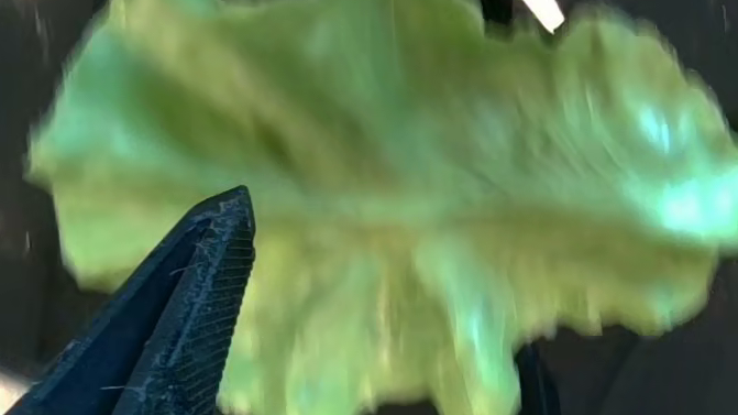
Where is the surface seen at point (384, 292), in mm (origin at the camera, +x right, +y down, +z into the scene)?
(4, 20, 165)

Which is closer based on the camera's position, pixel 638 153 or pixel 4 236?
pixel 638 153

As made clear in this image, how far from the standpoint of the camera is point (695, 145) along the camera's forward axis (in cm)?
14.1

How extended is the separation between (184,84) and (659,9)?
9.8 cm

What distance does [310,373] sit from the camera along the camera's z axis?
0.556 ft

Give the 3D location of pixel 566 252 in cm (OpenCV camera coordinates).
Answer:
(4.4, 1.0, 15.5)

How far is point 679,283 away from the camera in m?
0.153

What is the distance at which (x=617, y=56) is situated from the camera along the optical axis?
13.9cm

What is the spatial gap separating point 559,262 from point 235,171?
0.072 meters

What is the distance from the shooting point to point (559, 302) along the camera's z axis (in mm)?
163

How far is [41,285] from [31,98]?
4.6cm

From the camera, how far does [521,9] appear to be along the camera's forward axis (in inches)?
5.82

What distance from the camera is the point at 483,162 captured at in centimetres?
14.5

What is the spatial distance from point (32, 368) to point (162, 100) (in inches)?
3.52

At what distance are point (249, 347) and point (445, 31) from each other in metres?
0.085

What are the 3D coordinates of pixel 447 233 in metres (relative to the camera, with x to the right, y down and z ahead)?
(0.018, 0.006, 0.157)

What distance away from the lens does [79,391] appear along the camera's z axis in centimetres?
8.3

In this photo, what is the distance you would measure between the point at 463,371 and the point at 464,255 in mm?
26

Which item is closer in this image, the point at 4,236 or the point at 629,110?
the point at 629,110

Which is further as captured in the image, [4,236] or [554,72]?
[4,236]

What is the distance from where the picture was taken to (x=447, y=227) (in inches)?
6.13
